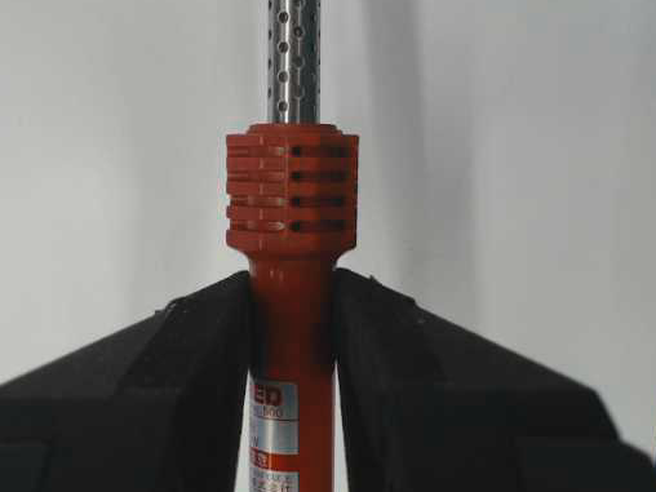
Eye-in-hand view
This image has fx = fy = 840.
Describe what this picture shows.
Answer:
Two dark gripper fingers are closed around the red handle of a tool with a ridged collar and a perforated metal tube, against a plain pale background.
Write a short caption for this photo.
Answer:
A black gripper holds a red-handled soldering iron over a pale surface.
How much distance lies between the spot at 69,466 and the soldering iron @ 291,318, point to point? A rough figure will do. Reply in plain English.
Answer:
I'd say 0.08 m.
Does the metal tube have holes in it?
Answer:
Yes, it does.
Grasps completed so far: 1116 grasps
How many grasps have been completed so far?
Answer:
1116 grasps
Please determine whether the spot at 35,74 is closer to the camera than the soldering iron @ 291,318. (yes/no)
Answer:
No.
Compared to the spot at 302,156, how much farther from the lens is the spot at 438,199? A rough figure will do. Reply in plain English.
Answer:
About 0.08 m.
